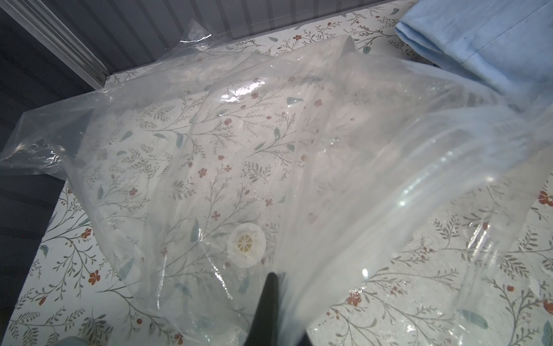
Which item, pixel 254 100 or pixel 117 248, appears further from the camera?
pixel 254 100

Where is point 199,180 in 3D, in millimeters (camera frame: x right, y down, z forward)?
(-129, 14, 326)

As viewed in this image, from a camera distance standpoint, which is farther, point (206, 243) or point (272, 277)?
point (206, 243)

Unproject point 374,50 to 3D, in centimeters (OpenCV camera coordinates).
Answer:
(19.6, -22.7, 38.7)

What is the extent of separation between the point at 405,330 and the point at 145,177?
1.392ft

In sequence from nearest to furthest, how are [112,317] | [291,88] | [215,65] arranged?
[112,317]
[291,88]
[215,65]

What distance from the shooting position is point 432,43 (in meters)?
0.293

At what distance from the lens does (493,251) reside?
221 millimetres

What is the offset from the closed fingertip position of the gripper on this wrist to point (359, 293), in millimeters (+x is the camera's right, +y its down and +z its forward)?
(96, 82, 129)

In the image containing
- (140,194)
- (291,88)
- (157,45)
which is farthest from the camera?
(157,45)

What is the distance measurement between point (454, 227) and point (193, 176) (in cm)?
37.8

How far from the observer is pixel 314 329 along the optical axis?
21.6 centimetres

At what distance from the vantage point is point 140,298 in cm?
26.1

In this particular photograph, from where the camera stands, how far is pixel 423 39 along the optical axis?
0.299 meters

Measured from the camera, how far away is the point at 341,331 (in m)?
0.212

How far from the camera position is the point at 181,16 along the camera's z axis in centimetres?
44.8

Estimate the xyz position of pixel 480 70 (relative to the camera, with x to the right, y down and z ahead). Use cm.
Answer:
(27.3, -12.7, 25.8)

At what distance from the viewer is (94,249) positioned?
0.991ft

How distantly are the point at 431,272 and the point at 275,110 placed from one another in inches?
12.36

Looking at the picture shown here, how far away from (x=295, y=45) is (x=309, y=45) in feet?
0.160

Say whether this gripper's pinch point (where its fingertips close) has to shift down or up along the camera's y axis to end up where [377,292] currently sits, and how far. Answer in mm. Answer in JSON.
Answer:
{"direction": "down", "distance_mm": 79}

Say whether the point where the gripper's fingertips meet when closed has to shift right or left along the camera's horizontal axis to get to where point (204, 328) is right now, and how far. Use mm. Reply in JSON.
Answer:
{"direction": "left", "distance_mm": 87}

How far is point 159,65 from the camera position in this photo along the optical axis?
48.4 cm

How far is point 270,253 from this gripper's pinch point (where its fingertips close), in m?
0.172

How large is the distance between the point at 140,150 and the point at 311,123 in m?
0.329

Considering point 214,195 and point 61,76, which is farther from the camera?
point 61,76

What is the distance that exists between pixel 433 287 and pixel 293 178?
203mm
